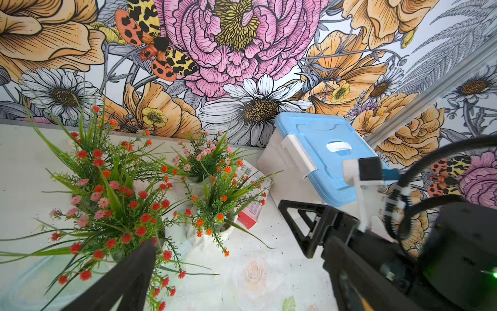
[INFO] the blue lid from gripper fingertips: 44 centimetres
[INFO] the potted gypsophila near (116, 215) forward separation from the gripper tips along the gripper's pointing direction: 9 centimetres
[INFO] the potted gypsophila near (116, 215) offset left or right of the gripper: left: 15 centimetres
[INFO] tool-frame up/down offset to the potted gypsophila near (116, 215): down: 7 centimetres
